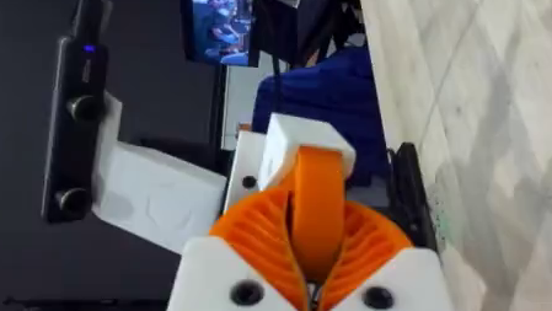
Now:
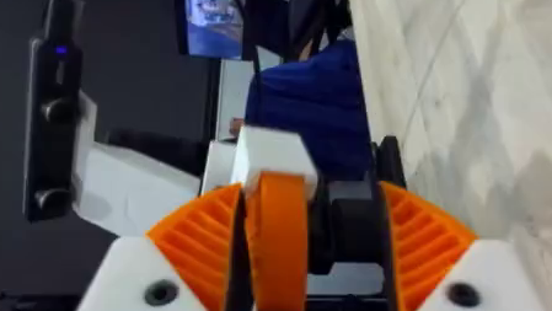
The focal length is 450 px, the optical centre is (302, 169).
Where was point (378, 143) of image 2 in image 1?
[394, 149]
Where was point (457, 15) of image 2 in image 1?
[480, 21]
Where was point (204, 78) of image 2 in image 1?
[211, 84]
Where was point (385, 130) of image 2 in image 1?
[401, 138]
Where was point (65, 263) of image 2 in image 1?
[71, 268]
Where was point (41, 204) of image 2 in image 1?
[61, 205]
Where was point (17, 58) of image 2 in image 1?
[25, 63]
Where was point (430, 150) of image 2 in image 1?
[451, 158]
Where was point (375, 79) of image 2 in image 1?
[390, 85]
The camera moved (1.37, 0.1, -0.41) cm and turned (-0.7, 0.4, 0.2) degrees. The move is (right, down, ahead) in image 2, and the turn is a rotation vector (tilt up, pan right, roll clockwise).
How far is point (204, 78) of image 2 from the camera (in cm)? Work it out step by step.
Match in image 1: (211, 84)
Lens distortion: small
With the camera's turn undone = (211, 84) rotated by (0.7, -0.4, -0.2) degrees = (207, 78)
Parallax in x = 207 - 204 = 3 px, too small to triangulate
Estimated depth: about 284.7 cm
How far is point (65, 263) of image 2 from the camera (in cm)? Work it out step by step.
Match in image 1: (71, 268)
Lens distortion: small
With the camera's turn undone = (71, 268) rotated by (0.7, -0.4, -0.2) degrees = (68, 263)
Parallax in x = 68 - 65 = 3 px, too small to triangulate
Estimated depth: about 221.2 cm
